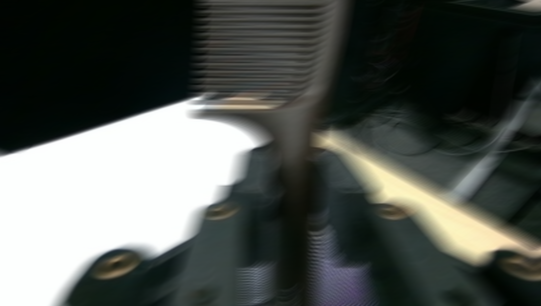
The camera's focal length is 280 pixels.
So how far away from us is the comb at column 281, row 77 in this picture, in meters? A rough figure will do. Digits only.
0.1
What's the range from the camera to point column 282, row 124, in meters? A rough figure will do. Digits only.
0.1
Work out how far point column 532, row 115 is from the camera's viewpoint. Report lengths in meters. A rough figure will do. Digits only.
1.1
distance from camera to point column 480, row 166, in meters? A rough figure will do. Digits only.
1.3
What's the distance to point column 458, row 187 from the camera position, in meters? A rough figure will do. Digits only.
1.2
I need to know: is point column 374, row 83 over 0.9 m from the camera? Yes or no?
yes
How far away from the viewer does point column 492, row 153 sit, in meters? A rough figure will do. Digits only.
1.2
